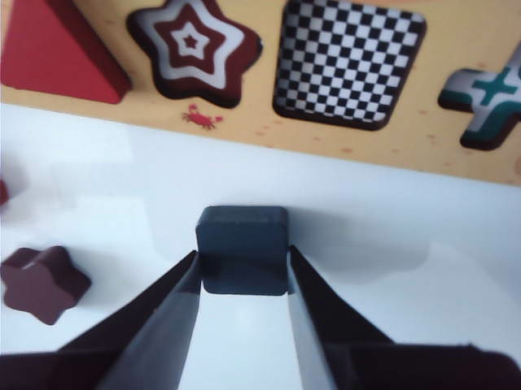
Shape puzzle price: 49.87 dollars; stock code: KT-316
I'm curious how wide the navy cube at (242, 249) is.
Approximately 3.0 centimeters
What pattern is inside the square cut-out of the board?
It has a black and white checkered pattern.
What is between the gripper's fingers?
A dark blue block
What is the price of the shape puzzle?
49.87 dollars
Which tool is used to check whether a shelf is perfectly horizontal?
A spirit level
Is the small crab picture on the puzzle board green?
No, the crab is red.
